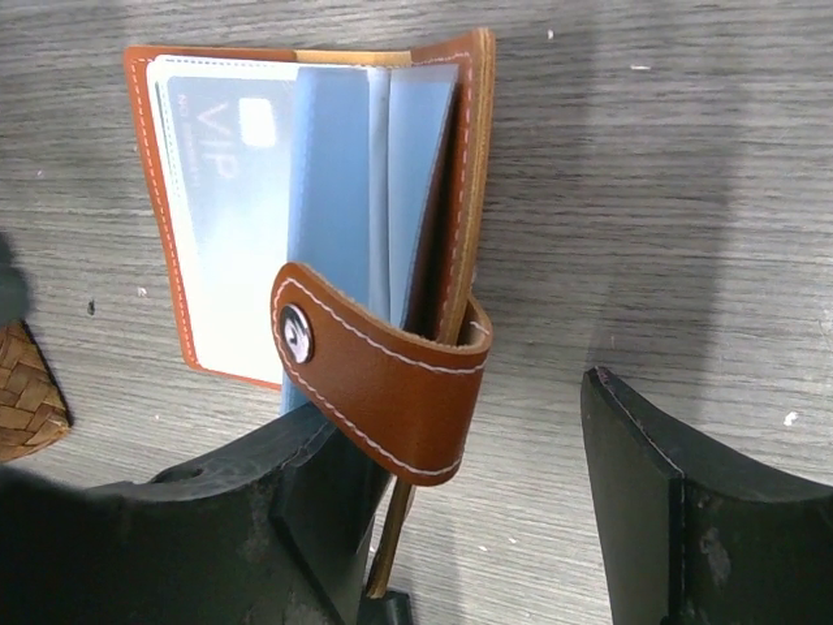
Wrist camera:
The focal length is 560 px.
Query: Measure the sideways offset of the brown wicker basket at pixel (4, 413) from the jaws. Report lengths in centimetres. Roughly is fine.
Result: Left: 19 centimetres
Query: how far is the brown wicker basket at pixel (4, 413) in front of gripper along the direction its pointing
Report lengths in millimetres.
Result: 24 millimetres
